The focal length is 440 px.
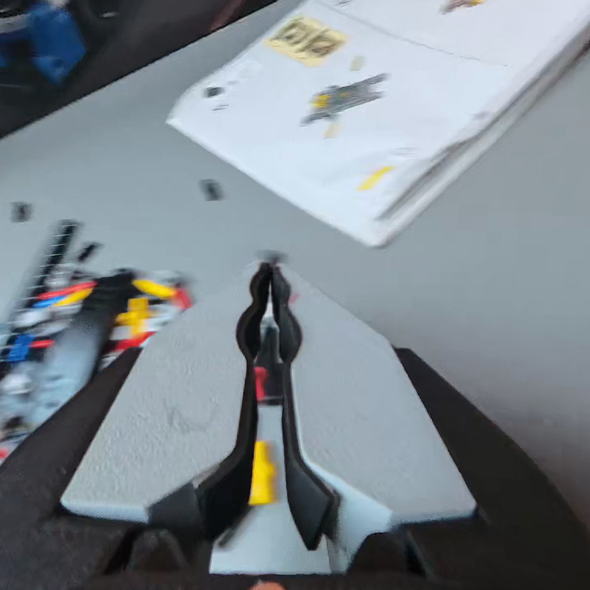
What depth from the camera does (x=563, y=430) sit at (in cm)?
17.5

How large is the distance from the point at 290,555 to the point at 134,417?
0.12 m

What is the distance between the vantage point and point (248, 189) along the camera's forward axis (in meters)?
0.27

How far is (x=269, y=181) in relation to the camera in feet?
0.88

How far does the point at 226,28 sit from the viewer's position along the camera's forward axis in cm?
36.8

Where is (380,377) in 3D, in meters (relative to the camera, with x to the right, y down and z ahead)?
(0.017, 0.017, 0.088)

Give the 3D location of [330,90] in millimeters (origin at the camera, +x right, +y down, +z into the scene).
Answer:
(23, -138, 300)

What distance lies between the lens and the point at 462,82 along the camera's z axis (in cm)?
27.7

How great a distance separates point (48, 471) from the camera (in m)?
0.07

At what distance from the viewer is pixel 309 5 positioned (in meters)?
0.35

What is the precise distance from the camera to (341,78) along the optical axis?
0.30 m

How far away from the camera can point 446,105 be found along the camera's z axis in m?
0.27

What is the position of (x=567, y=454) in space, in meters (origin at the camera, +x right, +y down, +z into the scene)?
(0.103, 0.061, 0.170)
